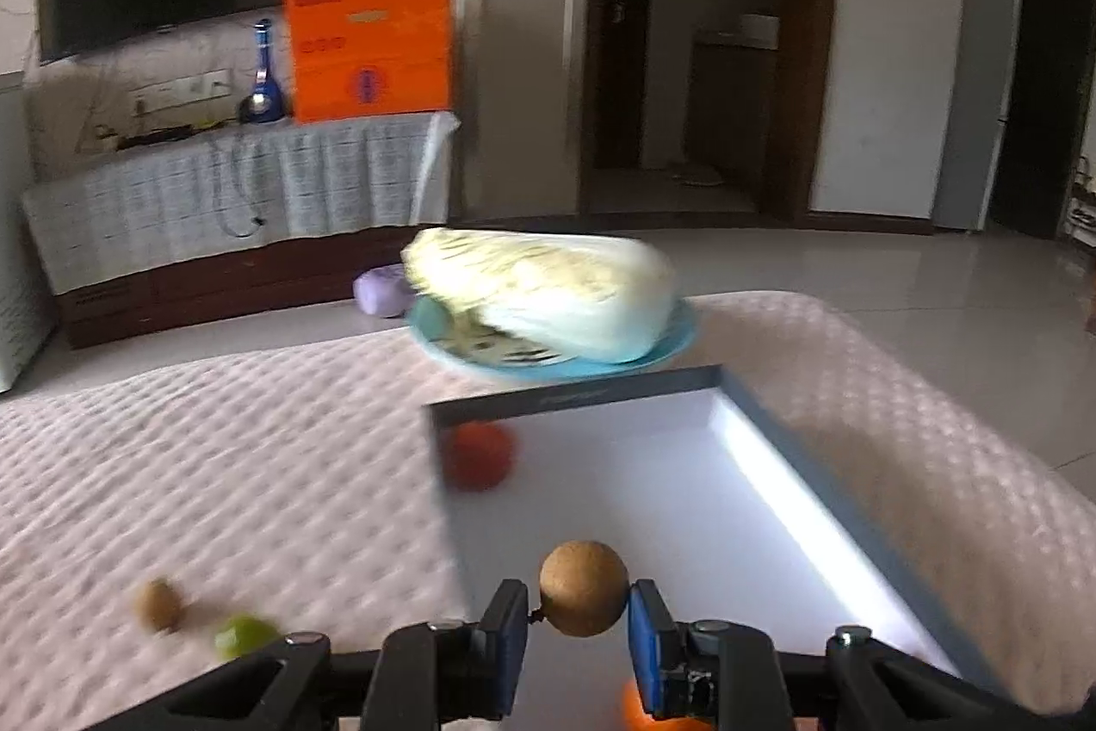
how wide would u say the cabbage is 7.3 cm
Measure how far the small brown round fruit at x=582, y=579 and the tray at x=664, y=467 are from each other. 21.2 cm
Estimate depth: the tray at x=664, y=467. 35.6 cm
